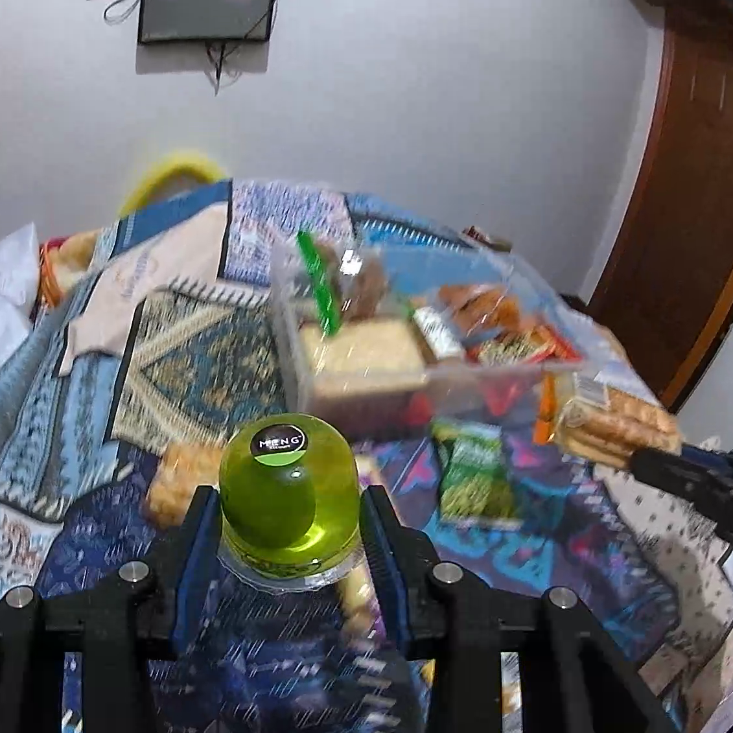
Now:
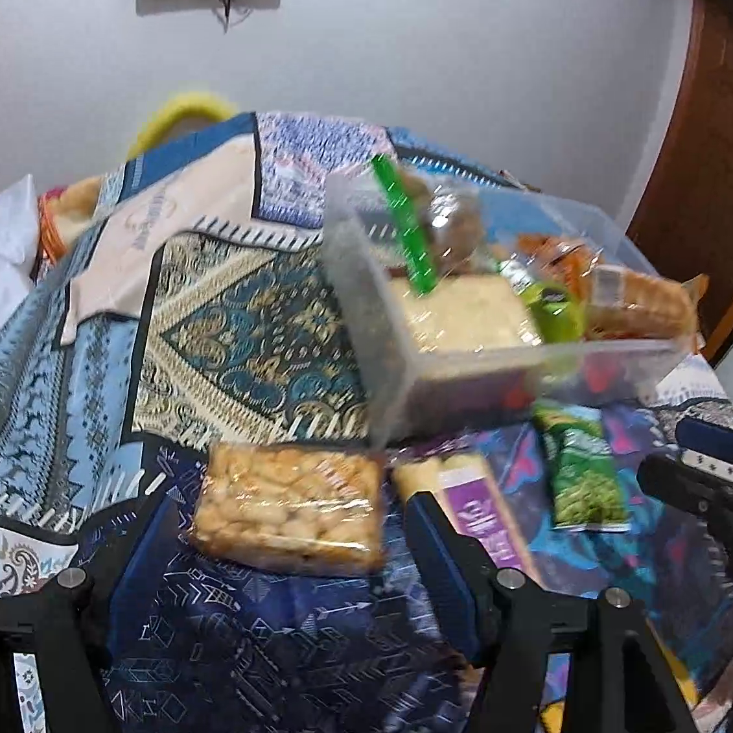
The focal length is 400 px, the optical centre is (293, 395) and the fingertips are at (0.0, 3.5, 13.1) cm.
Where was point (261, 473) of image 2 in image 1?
[201, 464]
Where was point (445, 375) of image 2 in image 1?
[334, 393]
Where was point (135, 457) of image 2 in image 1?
[112, 453]
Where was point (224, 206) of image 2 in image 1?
[196, 267]
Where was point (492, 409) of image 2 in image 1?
[388, 425]
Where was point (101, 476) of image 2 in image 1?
[86, 471]
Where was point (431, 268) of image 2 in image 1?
[336, 316]
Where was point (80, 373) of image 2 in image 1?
[74, 395]
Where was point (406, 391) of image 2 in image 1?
[304, 407]
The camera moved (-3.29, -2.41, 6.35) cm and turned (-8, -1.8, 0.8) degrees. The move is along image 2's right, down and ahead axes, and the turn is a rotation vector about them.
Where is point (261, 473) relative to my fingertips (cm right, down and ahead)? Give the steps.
Match in image 1: (201, 464)
Lens distortion: small
With the camera's turn undone = (201, 464) rotated by (8, 1.8, -0.8) degrees = (216, 408)
Shift in y = 408 − 473 = -65 px
Pixels from centre = 408 − 395 = 13 px
Depth = (focal length × move down − pixels from centre × move ahead) ÷ shift = (400 × (-2.41) − 13 × 6.35) ÷ (-65) = (-964 − 82.55) ÷ (-65) = -1046.55 ÷ (-65) = 16.1 cm
Right of the camera = (x − centre x) × depth ÷ focal length = (261 − 293) × 16.1 ÷ 400 = -1.3 cm
Down from the camera = (y − centre y) × depth ÷ focal length = (473 − 395) × 16.1 ÷ 400 = 3.1 cm
From the fingertips = (right, down, depth) − fingertips = (-1.3, 3.1, 16.1) − (0.0, 3.5, 13.1) = (-1.3, -0.4, 3.0) cm
Would closing now pinch that exact spot? no
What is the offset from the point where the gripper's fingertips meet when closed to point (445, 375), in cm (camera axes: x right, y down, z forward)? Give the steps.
Match in image 1: (334, 393)
Lens distortion: too large to triangulate
Depth by eye ≈ 15.4 cm
Right of the camera ≈ 6.2 cm
Down from the camera ≈ -0.8 cm
From the fingertips = (right, down, depth) − fingertips = (6.2, -0.8, 15.4) − (0.0, 3.5, 13.1) = (6.2, -4.3, 2.3) cm
Would closing now pinch that exact spot? no
